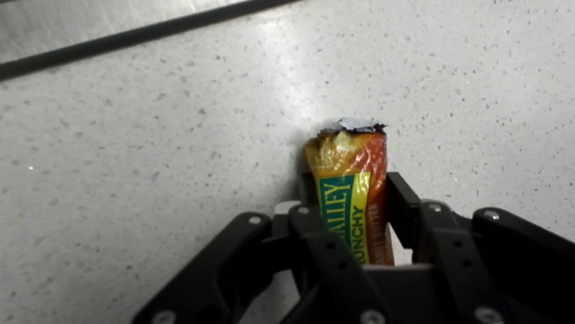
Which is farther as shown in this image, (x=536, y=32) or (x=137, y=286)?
(x=536, y=32)

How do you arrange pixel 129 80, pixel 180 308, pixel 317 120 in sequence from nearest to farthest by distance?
pixel 180 308 < pixel 129 80 < pixel 317 120

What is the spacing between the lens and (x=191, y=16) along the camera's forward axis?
15.1 centimetres

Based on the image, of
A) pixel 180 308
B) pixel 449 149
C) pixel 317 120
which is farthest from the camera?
pixel 449 149

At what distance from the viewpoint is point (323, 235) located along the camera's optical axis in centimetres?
10.3

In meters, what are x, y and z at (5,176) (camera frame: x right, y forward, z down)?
(-0.115, 0.133, 0.006)

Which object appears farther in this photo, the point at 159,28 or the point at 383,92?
the point at 383,92

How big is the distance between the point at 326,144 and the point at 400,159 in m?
0.057

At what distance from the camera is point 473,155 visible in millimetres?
199

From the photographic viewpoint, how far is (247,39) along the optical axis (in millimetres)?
158

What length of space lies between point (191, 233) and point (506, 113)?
198 mm

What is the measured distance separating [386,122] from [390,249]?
6.7cm

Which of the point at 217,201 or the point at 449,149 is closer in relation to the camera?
the point at 217,201

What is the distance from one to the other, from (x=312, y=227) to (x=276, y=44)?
9.5 cm

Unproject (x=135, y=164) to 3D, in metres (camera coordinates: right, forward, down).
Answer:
(-0.068, 0.147, 0.001)

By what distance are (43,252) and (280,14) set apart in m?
0.150

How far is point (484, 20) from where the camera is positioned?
7.75 inches

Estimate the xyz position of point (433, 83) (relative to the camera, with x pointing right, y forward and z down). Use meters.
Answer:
(0.082, 0.189, -0.045)

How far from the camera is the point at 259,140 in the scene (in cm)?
16.2

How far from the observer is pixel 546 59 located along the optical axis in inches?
8.34

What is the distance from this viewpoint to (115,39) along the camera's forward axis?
142 millimetres

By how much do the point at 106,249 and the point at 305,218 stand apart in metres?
0.091

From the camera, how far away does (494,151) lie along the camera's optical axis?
20.3 centimetres
